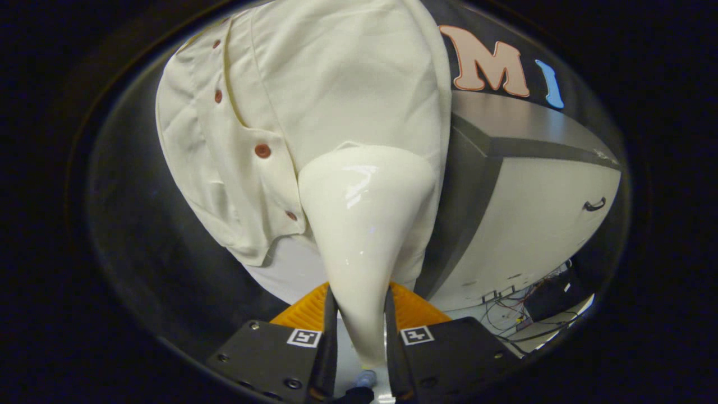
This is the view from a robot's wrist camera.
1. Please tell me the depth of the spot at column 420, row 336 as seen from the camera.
0.054 metres
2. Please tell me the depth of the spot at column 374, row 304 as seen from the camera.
0.102 metres
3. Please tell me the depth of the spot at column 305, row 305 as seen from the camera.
0.094 metres
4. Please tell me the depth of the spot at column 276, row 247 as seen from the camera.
0.221 metres
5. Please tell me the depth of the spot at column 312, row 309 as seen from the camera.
0.091 metres
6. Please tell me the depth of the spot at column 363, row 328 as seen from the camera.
0.098 metres
